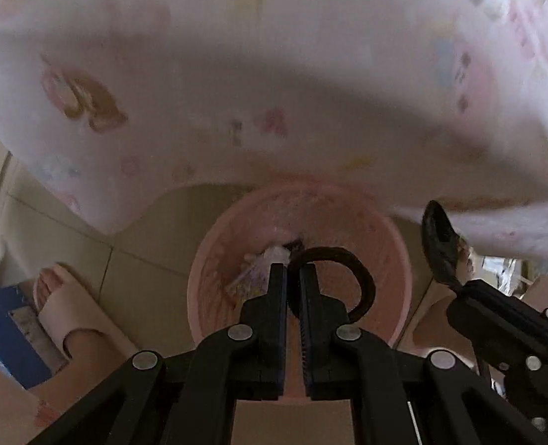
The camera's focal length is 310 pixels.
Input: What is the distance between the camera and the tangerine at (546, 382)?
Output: tangerine not found
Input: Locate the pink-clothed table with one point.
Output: (290, 11)
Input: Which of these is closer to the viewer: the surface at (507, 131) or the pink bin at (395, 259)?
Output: the surface at (507, 131)
